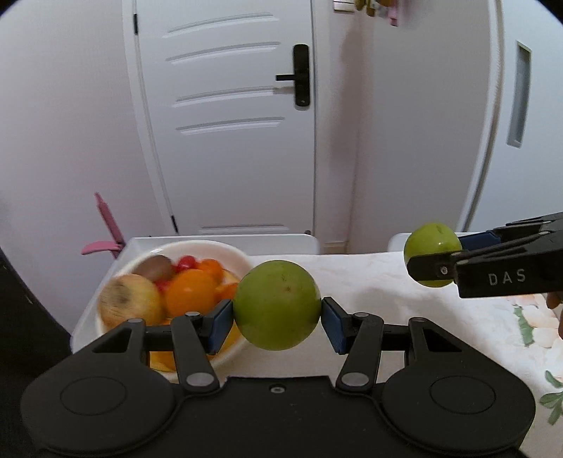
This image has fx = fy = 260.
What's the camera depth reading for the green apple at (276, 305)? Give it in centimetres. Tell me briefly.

Approximately 13cm.

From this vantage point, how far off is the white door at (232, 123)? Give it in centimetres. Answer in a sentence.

It's 106cm away.

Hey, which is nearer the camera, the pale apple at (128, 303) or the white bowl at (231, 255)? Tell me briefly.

Going with the pale apple.

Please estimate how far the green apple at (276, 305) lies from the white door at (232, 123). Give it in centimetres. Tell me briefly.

About 110cm, straight-line.

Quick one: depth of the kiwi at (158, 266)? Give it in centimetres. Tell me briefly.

30cm or so.

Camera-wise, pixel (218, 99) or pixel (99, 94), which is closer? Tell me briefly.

pixel (99, 94)

